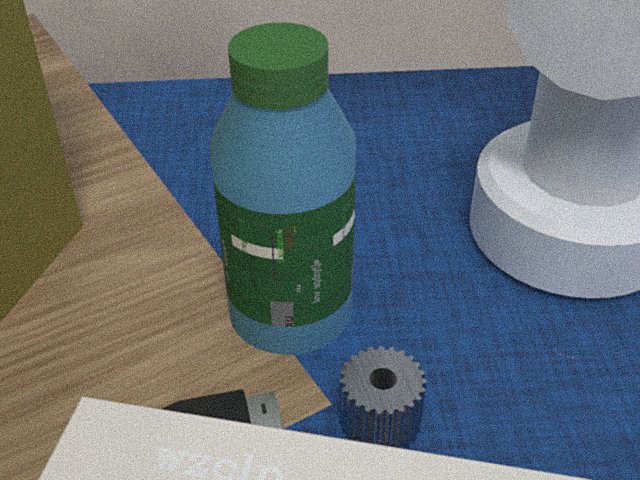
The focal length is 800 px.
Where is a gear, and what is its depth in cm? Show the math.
Position in the image: (378, 407)
Edges: (340, 390), (423, 401)
Size in pixels = √((423 − 340)² + (401 − 390)²) = 84 px
Physical size ≈ 2.6 cm
Depth = focal length × physical size ÷ size in pixels = 800 × 2.6 ÷ 84 = 24.8 cm
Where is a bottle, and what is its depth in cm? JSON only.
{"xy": [284, 192], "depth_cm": 24.5}
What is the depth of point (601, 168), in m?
0.292
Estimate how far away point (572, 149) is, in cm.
29.1
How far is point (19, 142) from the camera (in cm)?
29.6
